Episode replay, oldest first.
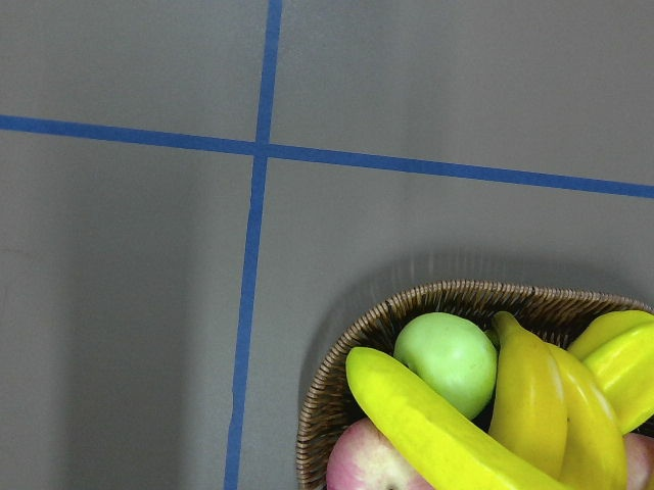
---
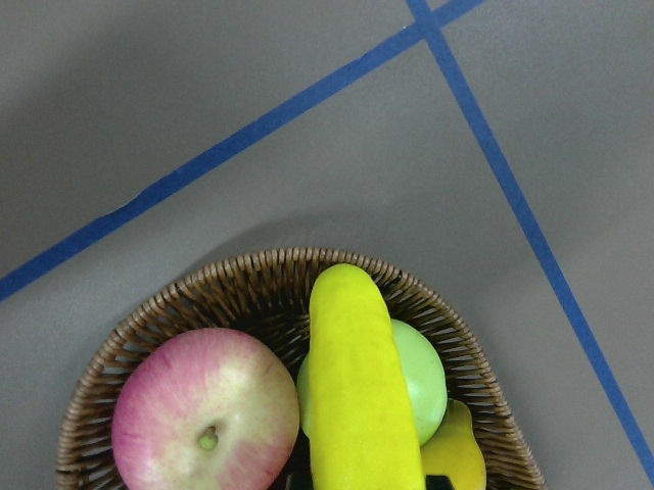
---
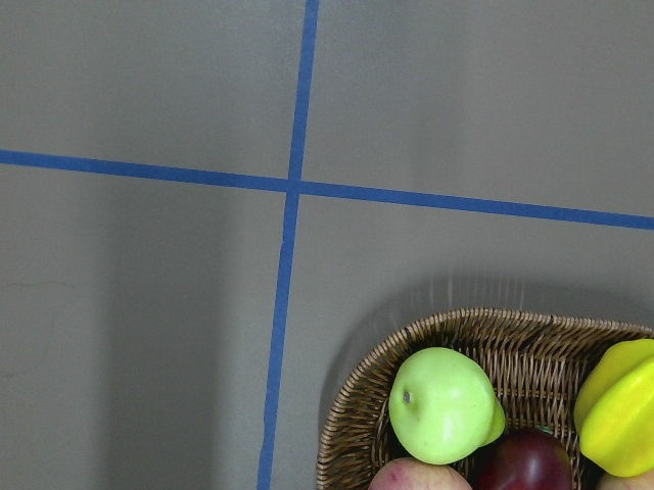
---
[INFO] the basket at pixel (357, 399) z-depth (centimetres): 33.7
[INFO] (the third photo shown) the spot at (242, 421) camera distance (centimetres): 36.2
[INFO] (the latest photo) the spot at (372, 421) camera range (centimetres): 35.5
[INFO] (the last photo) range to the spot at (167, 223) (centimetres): 35.6
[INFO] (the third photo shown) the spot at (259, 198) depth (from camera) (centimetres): 35.9
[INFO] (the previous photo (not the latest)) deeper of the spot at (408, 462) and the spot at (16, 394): spot at (16, 394)
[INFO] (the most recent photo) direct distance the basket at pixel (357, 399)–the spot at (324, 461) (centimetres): 4.8
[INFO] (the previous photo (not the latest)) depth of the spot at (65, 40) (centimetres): 23.7
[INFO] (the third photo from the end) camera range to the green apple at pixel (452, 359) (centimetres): 29.5
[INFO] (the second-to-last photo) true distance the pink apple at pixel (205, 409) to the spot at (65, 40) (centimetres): 19.4
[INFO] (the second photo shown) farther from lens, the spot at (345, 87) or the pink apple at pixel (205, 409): spot at (345, 87)
